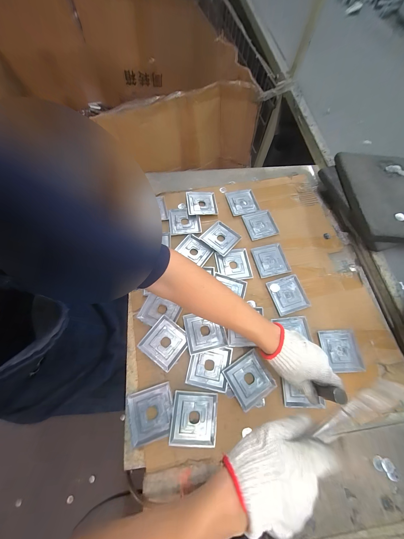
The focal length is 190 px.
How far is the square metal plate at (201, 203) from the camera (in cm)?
59.0
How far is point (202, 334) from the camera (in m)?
0.436
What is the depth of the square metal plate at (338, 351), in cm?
44.7
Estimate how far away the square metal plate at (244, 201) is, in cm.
60.3
